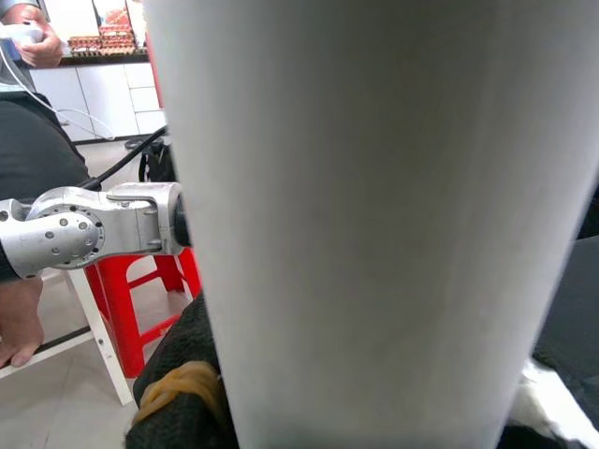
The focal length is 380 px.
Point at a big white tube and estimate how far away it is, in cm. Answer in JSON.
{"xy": [387, 159], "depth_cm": 4.0}
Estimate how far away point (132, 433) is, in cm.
6.0
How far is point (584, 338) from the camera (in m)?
0.310
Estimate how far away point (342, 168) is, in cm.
4.1
